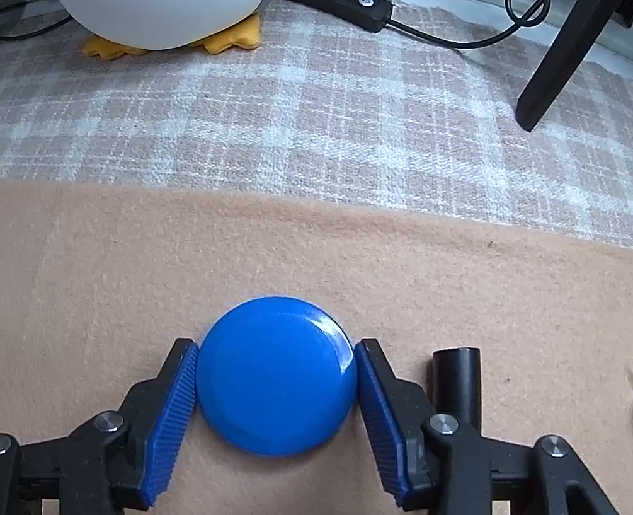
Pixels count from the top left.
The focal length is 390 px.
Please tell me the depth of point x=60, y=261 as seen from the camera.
about 13.5 cm
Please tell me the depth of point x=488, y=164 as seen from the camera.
about 16.1 cm
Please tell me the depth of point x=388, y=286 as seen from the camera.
about 13.8 cm
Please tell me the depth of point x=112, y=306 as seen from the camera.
about 13.0 cm
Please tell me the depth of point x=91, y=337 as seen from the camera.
about 12.6 cm
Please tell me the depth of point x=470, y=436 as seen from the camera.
about 7.4 cm
